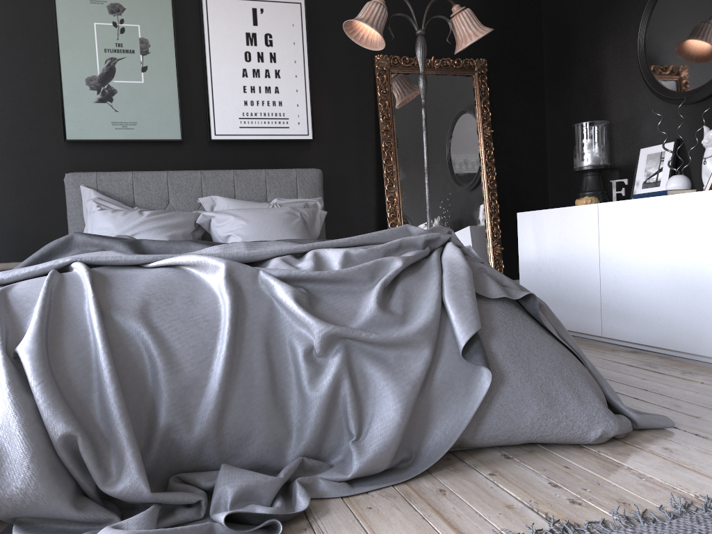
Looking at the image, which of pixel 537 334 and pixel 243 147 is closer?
pixel 537 334

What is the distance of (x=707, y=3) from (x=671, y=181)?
3.66 feet

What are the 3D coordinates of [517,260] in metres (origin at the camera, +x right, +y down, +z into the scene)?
(1.40, -0.16, 5.35)

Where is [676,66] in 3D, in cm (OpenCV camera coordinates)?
(206, -137, 397)

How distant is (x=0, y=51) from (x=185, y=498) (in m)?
3.81

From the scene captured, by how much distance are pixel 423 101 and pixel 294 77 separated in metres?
1.04

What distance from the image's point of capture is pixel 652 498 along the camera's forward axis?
1.63m

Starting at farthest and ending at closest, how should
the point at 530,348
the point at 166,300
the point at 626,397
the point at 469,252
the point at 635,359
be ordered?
1. the point at 635,359
2. the point at 626,397
3. the point at 469,252
4. the point at 530,348
5. the point at 166,300

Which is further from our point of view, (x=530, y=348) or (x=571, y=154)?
(x=571, y=154)

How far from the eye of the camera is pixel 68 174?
13.6ft

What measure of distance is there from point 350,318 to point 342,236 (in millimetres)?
2900

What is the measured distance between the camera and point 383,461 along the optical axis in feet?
5.97

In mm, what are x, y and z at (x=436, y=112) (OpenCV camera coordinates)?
(652, -1351, 5007)

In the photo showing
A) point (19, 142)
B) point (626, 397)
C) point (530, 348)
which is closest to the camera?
point (530, 348)

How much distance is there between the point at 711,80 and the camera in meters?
3.71

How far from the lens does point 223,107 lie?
452cm

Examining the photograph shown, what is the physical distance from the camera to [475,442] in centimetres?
201

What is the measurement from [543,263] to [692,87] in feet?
4.75

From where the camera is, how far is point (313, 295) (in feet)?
6.79

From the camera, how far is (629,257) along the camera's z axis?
3.61 metres

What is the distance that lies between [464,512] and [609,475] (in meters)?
0.49

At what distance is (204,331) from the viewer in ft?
6.18

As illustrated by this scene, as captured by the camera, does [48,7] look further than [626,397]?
Yes
